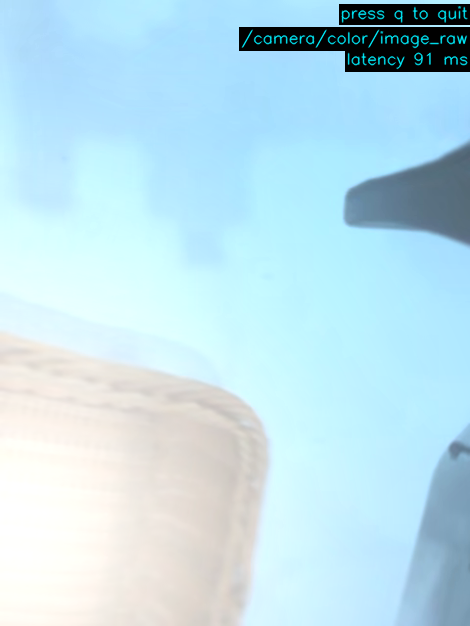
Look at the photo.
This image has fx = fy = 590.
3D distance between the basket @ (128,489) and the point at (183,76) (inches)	9
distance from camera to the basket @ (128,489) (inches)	13
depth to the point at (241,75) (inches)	13
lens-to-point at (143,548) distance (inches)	13
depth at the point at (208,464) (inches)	12
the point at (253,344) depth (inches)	14
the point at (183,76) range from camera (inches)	13
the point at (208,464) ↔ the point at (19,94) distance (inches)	8
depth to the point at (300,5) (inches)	13
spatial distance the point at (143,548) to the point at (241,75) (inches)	11
